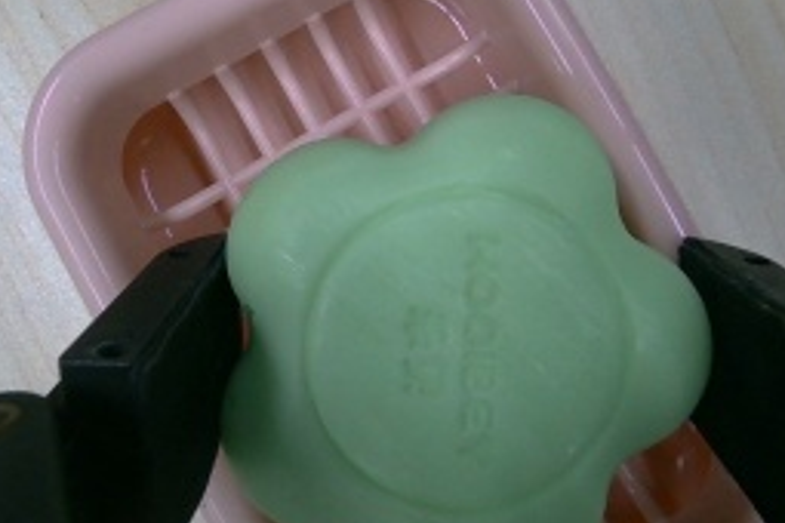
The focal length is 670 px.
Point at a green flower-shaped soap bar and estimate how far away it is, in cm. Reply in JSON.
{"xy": [475, 358], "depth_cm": 6.7}
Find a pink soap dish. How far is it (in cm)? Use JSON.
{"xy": [389, 16], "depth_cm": 11.8}
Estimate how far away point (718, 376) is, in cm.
8.2
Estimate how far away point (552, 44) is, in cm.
10.1
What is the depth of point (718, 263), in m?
0.084
